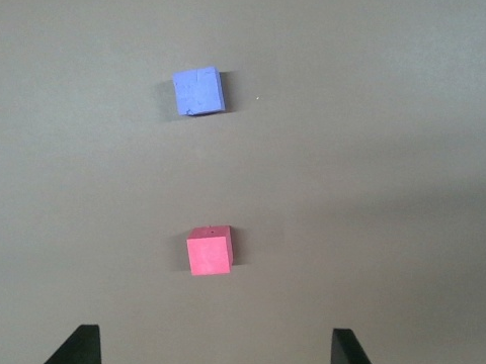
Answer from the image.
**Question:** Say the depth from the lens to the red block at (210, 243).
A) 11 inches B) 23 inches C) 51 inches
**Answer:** B

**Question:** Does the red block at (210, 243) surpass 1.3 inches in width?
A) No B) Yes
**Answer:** B

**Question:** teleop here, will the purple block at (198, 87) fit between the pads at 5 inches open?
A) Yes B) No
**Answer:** A

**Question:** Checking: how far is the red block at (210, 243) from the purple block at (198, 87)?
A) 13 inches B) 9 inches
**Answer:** B

